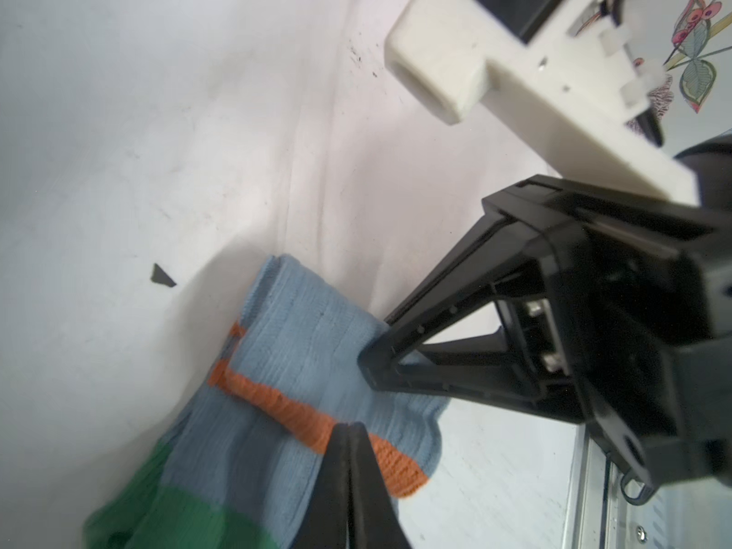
point (123, 247) distance to camera - 4.1in.
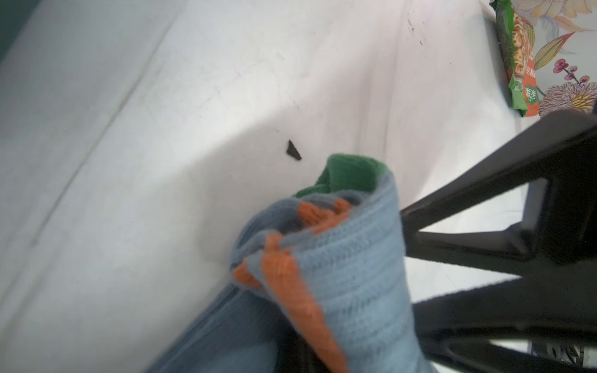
point (130, 206) distance to camera - 3.1in.
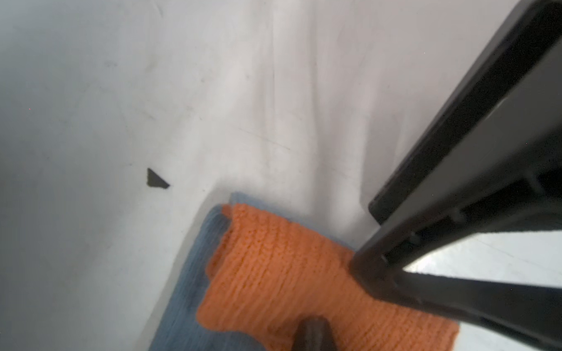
point (414, 49) distance to camera - 4.7in.
